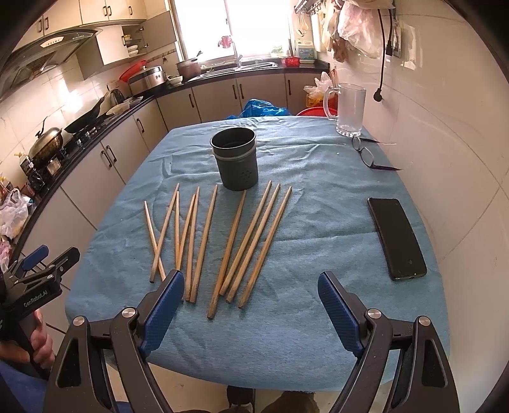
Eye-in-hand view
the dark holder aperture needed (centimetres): 7.1
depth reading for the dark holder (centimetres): 32.3
